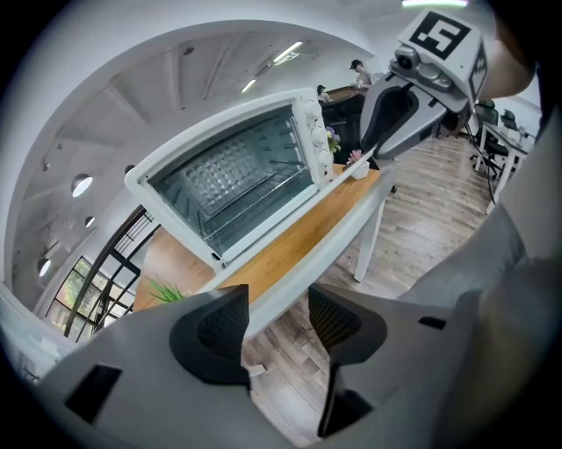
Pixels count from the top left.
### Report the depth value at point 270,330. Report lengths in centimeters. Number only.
76.5

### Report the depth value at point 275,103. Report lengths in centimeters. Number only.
20.1

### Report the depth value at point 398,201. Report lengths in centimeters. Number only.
107.5

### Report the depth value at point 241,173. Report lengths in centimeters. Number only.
46.4

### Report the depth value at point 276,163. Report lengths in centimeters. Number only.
44.6

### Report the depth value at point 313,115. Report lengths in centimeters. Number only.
24.6

